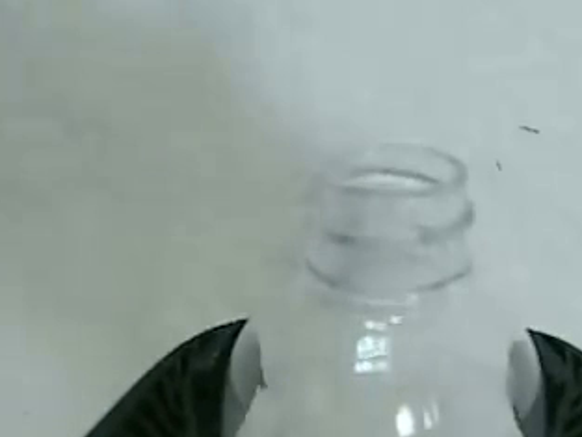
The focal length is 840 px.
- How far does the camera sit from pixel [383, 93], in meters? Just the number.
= 0.157
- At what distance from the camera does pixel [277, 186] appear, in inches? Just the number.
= 6.5
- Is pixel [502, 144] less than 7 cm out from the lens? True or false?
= False.
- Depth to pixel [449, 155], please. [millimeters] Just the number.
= 158
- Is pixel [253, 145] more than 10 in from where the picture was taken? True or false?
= False.
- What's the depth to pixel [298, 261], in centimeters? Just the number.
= 16.8
